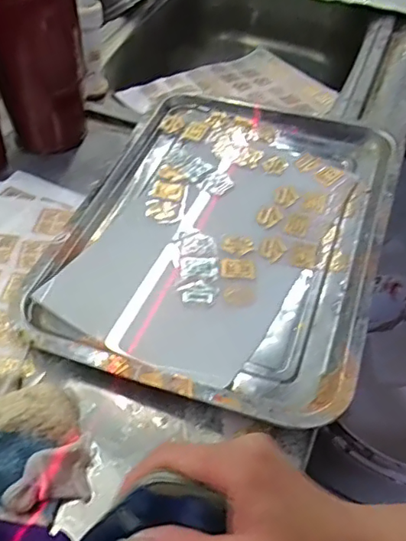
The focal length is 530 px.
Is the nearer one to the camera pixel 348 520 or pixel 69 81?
pixel 348 520

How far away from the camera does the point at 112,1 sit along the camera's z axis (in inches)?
28.97

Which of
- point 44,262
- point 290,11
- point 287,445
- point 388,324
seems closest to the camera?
point 287,445

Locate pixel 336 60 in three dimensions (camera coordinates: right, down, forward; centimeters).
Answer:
(20.4, -31.9, 83.6)

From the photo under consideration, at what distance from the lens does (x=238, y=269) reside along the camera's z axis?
17.41 inches

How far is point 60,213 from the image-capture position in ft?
1.593

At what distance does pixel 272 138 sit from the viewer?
0.563m

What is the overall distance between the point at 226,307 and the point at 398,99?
37.4 cm

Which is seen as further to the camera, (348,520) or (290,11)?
(290,11)

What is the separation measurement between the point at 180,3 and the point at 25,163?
18.26 inches

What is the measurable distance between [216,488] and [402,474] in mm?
521

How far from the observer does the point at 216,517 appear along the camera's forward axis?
24.4 cm

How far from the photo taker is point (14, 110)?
52.6 centimetres

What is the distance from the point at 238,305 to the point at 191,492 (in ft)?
0.650

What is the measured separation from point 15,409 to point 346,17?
0.738 m

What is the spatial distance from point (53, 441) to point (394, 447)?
2.325 ft

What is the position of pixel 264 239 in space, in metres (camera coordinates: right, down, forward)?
(0.054, -0.026, 0.467)

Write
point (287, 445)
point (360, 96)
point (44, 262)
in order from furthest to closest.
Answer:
1. point (360, 96)
2. point (44, 262)
3. point (287, 445)

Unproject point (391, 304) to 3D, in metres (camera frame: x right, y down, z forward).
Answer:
(0.333, 0.062, 0.951)

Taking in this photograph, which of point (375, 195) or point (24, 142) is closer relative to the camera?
point (375, 195)

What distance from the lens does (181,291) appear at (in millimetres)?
423

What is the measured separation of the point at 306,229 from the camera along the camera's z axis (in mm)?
478

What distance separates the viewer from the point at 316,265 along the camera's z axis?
0.455 meters
